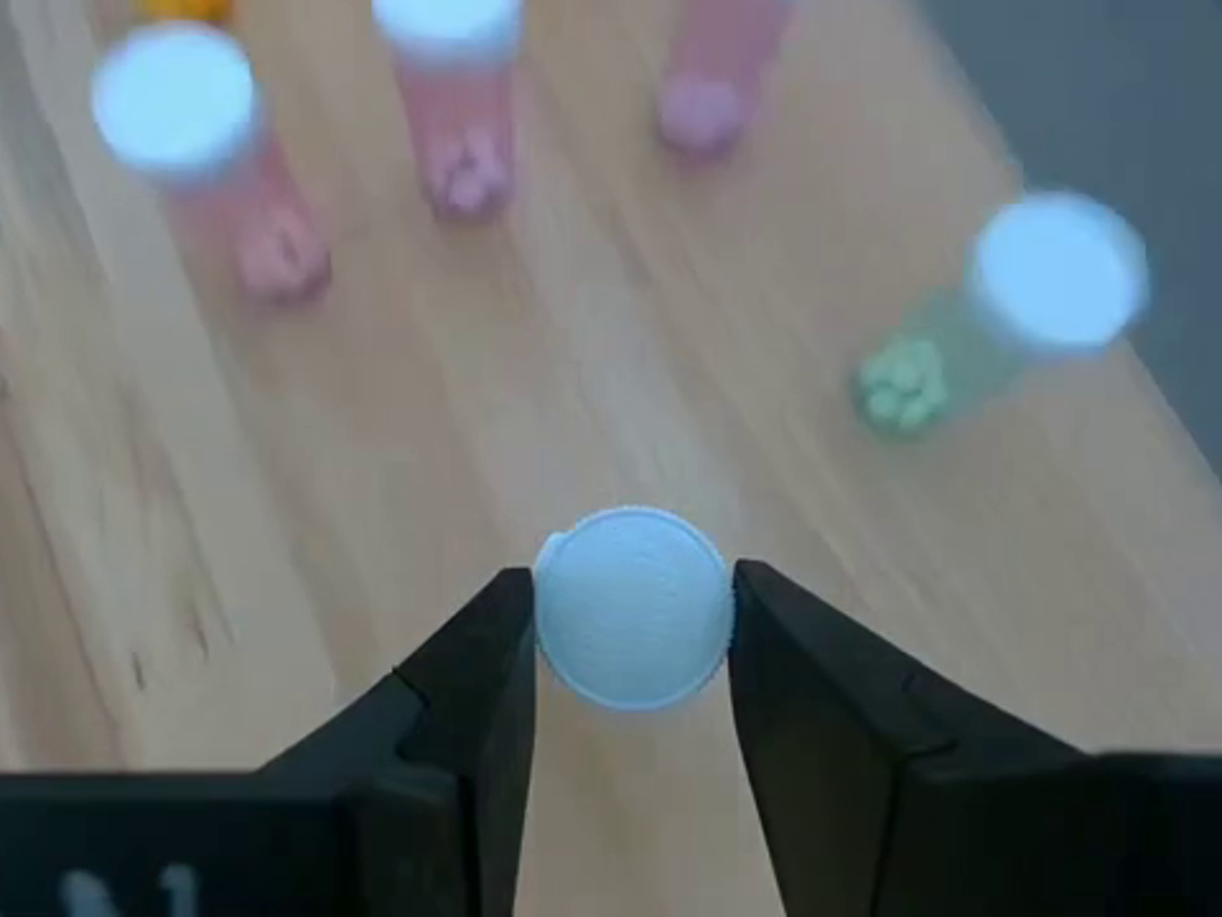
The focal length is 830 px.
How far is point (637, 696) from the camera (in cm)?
10.3
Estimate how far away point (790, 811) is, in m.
0.083
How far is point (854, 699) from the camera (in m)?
0.070
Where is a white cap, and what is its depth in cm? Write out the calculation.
Position in the image: (632, 582)
Edges: (633, 508), (633, 709)
Apparent size = 709 - 508 = 201 px
Physical size ≈ 2.5 cm
Distance from the camera = focal length · physical size / apparent size = 830 · 2.5 / 201 = 10.3 cm
